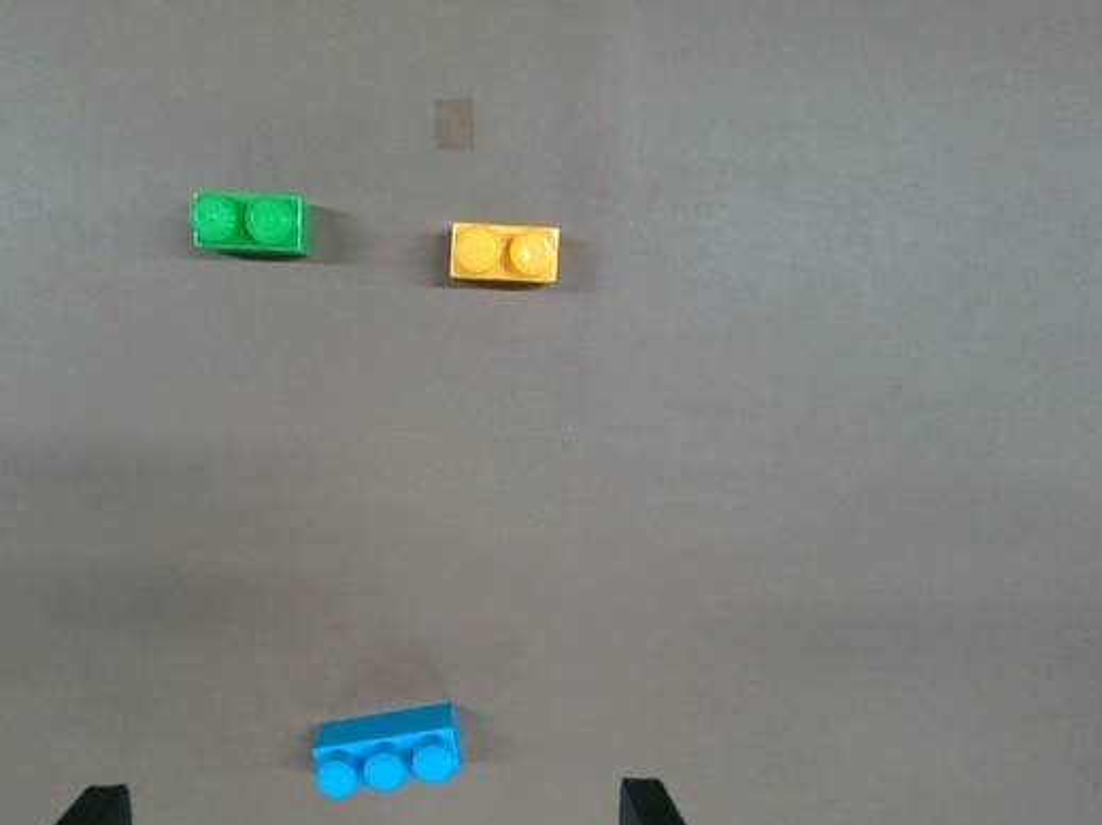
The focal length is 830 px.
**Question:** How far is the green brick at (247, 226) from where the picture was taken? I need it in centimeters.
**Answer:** Somewhere near 47.2 centimeters.

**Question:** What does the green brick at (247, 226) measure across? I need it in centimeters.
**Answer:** Best guess: 3.3 centimeters.

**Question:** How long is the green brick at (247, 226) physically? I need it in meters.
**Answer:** 0.066 meters end to end.

